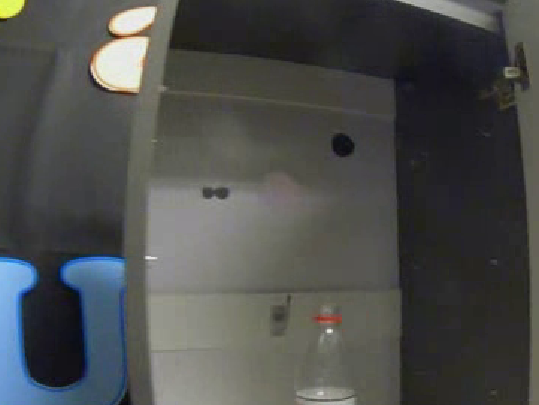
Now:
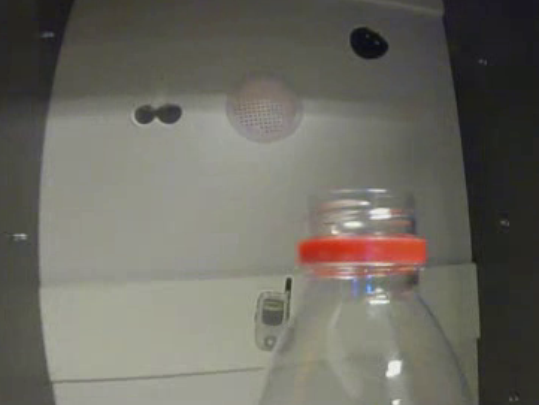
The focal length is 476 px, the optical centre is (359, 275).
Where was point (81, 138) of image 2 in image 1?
[168, 204]
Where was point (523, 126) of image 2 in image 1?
[432, 208]
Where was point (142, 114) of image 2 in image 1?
[206, 192]
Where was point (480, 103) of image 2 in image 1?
[410, 188]
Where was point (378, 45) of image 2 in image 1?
[349, 146]
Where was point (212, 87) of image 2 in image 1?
[248, 176]
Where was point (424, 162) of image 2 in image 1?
[373, 225]
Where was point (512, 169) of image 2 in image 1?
[424, 233]
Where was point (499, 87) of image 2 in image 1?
[422, 180]
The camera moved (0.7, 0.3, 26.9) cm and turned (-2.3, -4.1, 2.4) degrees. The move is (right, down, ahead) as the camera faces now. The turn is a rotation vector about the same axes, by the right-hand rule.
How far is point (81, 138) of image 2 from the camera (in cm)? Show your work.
Same point in image 1: (168, 204)
Lens distortion: too large to triangulate
Estimated depth ≈ 30.3 cm
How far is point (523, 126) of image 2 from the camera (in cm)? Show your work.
Same point in image 1: (432, 208)
Lens distortion: too large to triangulate
Estimated depth ≈ 35.2 cm
